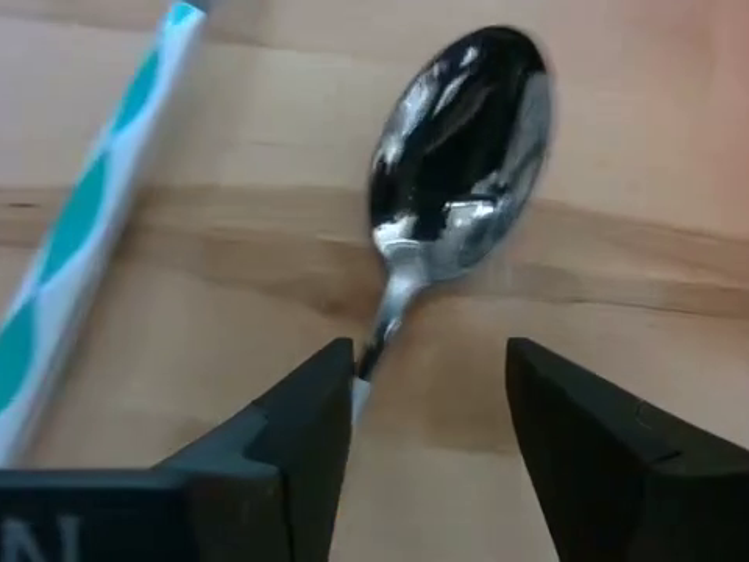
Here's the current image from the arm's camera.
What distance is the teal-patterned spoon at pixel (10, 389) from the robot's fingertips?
9.2cm.
